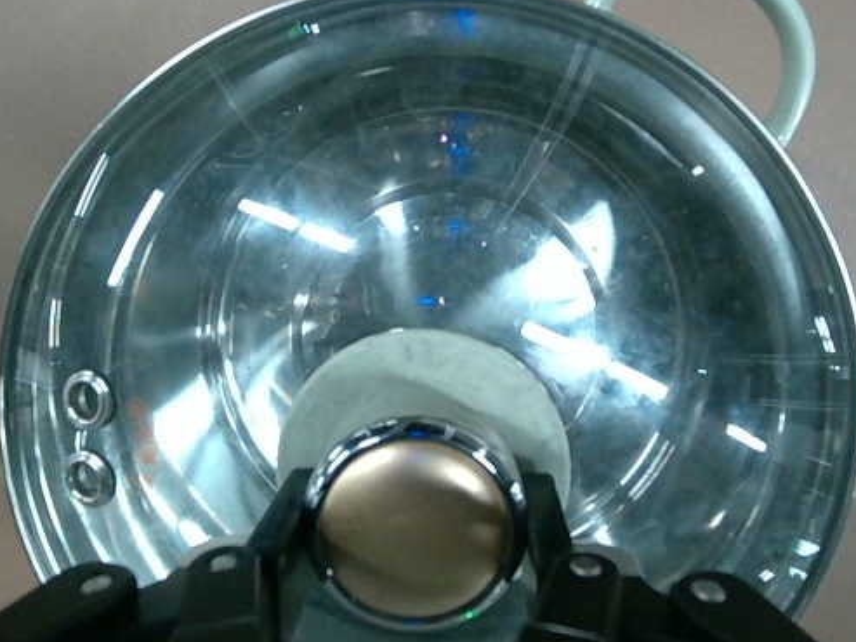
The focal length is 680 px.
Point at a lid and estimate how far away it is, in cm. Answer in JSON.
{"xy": [483, 163], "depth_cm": 20.5}
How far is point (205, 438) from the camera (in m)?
0.212
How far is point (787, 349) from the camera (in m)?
0.191
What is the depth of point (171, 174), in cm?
18.7
